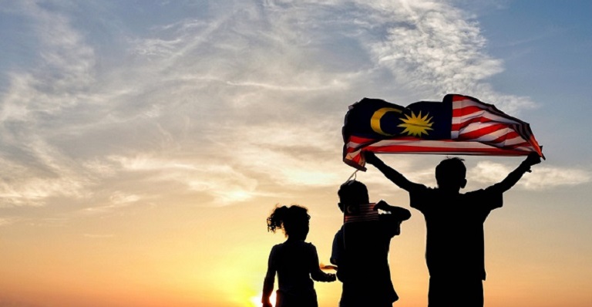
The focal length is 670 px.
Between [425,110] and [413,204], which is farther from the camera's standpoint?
[425,110]

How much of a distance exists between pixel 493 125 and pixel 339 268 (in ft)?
10.0

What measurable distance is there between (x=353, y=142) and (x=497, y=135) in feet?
6.86

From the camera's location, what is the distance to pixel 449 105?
32.1 feet

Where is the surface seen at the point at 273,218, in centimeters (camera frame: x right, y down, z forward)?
(-36, 104, 1076)

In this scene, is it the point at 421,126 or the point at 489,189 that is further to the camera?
the point at 421,126

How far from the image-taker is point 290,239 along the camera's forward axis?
34.1ft

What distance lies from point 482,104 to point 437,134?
781 millimetres

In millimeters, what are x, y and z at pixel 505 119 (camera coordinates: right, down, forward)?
(3008, -493, 9695)

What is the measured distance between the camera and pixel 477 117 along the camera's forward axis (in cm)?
981

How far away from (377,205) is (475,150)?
2.62 meters

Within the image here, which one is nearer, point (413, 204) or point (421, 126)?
point (413, 204)

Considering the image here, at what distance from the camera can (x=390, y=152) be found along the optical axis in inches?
417

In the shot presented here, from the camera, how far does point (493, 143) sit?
986 centimetres

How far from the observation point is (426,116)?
984 cm

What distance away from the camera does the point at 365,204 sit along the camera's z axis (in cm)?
936

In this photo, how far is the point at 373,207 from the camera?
9328 mm

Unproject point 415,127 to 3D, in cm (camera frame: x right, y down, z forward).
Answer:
(175, -38, 987)

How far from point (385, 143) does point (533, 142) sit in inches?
90.0

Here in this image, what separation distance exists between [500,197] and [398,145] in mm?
2732

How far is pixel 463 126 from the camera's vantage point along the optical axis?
9.82 m
